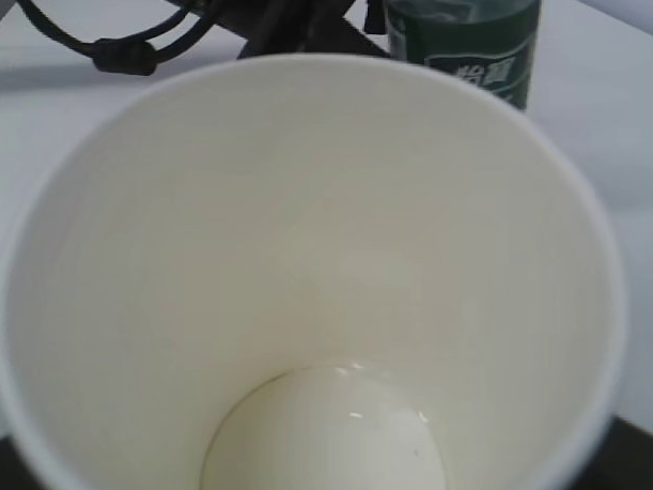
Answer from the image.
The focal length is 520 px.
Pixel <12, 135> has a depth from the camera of 34.1 cm.
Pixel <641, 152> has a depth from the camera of 32.7 cm.
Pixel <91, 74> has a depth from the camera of 41.6 cm.
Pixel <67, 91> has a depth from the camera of 39.2 cm.
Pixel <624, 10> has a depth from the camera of 48.9 cm.
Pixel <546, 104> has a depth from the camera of 37.9 cm.
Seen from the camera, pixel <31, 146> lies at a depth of 33.1 cm.
